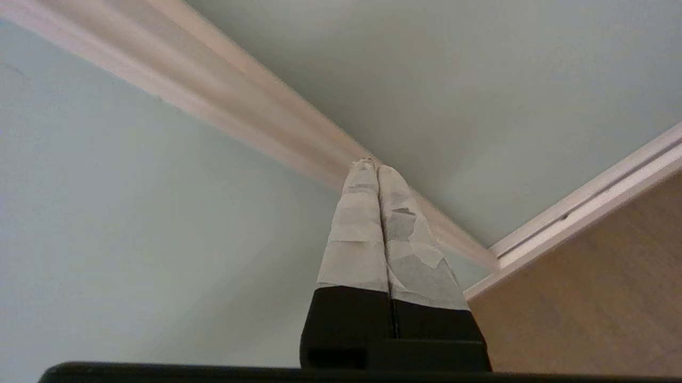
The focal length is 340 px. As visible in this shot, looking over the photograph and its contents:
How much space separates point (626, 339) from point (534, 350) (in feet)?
0.519

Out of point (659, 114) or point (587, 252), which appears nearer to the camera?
point (659, 114)

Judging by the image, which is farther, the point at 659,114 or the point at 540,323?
the point at 540,323

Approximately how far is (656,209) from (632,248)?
0.091 m

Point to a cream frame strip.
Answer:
[256, 114]

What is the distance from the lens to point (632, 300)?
0.642 meters

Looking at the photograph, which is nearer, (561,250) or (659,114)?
(659,114)

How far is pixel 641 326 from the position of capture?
2.053ft

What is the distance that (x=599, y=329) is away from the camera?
25.63 inches

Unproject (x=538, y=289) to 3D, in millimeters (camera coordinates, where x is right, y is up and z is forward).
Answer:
(411, -202, 713)

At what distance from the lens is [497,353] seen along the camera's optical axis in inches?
27.87

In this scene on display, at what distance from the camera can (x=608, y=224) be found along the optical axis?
0.692m

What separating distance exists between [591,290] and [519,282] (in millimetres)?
130

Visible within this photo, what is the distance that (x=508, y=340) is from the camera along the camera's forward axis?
0.710 meters

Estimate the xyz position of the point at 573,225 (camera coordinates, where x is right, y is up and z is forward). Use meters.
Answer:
(0.434, -0.059, 0.639)

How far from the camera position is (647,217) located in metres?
0.669

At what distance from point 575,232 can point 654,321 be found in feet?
0.656

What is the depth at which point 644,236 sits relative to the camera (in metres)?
0.663
